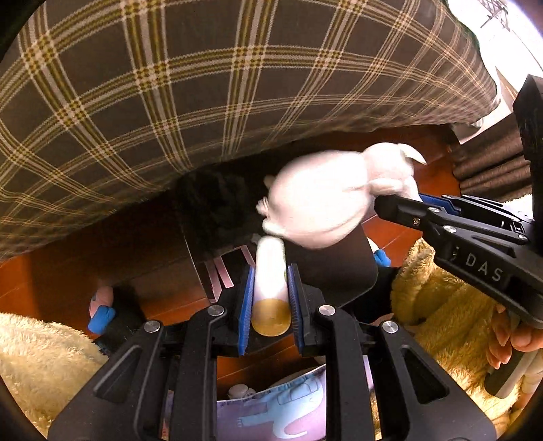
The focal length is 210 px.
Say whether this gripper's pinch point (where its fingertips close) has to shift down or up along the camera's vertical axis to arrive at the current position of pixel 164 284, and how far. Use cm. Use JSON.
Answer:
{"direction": "down", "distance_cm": 9.7}

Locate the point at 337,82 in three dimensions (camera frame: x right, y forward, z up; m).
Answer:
(0.047, 0.120, 0.097)

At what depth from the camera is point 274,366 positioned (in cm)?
42.1

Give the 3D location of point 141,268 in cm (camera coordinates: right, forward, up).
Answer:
(-26.8, 36.0, -10.2)

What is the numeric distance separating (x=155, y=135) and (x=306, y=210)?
0.329ft

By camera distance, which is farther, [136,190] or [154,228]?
[154,228]

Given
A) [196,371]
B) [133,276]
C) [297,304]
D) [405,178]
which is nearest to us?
[196,371]

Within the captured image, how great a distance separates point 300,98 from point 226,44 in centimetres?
7.6

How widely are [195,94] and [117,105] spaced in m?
0.042

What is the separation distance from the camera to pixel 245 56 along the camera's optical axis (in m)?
0.077

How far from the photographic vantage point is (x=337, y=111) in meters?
0.166

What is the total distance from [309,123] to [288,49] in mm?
101

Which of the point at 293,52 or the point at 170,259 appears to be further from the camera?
the point at 170,259

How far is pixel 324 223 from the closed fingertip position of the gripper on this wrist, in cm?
5.0

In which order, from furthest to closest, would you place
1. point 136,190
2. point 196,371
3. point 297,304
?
point 136,190, point 297,304, point 196,371

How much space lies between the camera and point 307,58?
90mm

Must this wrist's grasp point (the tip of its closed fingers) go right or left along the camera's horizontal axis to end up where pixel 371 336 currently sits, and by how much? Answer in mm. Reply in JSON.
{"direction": "right", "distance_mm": 38}

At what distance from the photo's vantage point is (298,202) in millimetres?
103

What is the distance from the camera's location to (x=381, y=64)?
0.107m

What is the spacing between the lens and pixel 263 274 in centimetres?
10.0

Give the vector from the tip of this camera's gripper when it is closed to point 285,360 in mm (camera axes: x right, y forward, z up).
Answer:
(34, 300, -314)

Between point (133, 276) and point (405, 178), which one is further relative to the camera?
point (133, 276)

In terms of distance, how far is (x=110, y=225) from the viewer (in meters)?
0.351

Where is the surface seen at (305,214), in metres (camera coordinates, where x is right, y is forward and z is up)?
(0.017, 0.103, 0.002)

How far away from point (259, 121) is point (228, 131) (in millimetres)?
24

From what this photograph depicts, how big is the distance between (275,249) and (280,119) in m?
0.103

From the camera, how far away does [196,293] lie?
391 millimetres
